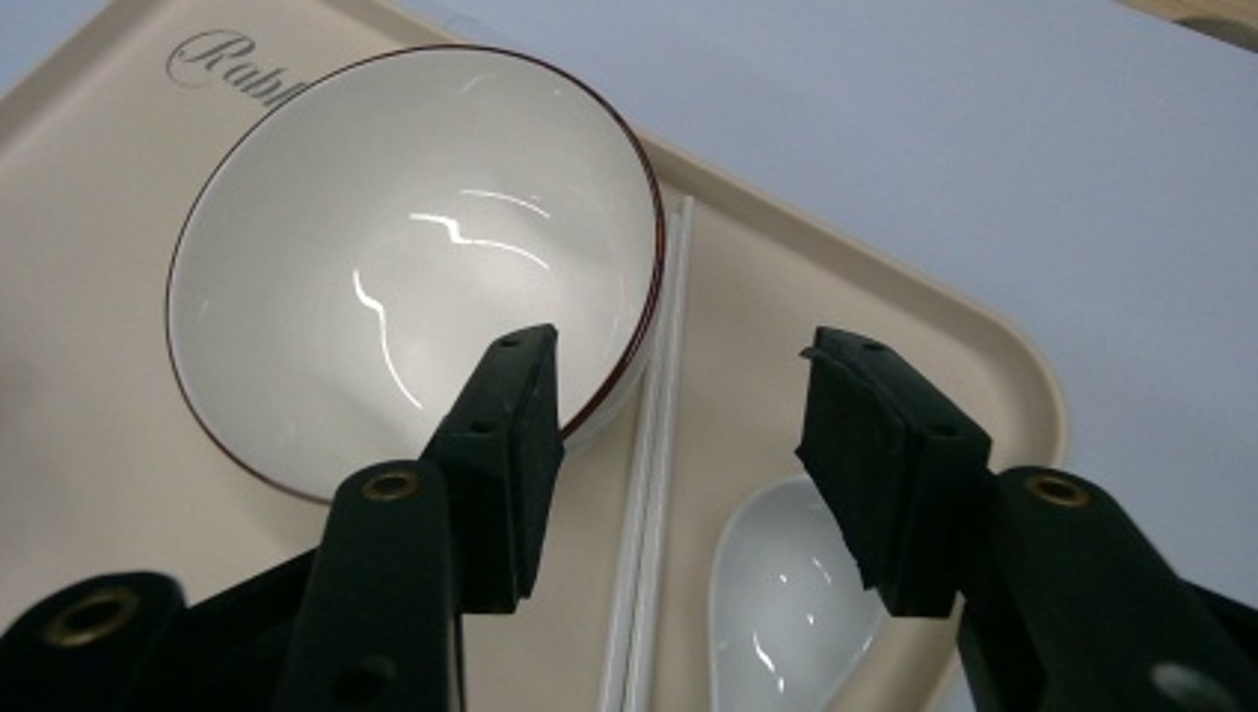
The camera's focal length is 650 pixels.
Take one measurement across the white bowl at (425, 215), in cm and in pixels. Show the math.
Actual size ≈ 11.3 cm
Edges: (170, 321), (657, 203)
Size in pixels = sqrt((657 - 170)^2 + (321 - 203)^2) = 501 px
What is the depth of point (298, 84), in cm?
25.0
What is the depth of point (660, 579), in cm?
17.5
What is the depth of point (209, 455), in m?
0.202
